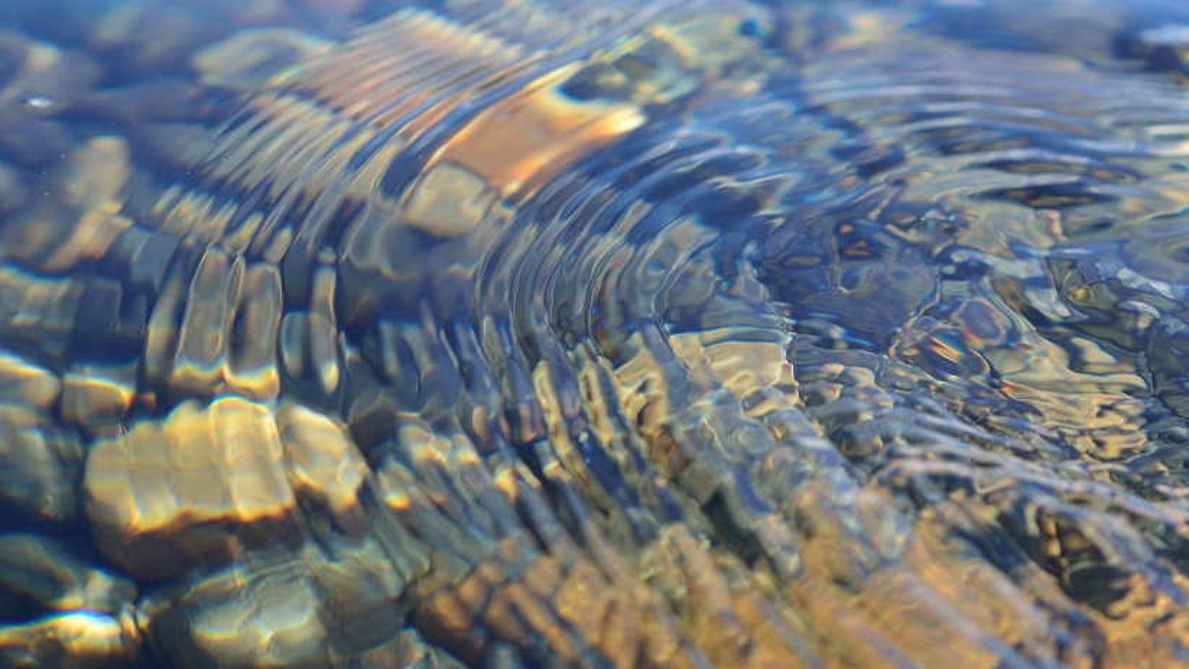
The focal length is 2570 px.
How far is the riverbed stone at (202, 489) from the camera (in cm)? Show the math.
Endpoints: (86, 510), (283, 451)
Physical size ~ 5.3 cm
Apparent size = sqrt((283 - 86)**2 + (510 - 451)**2) = 206 px
Distance = focal length * physical size / apparent size = 2570 * 5.3 / 206 = 66.1 cm
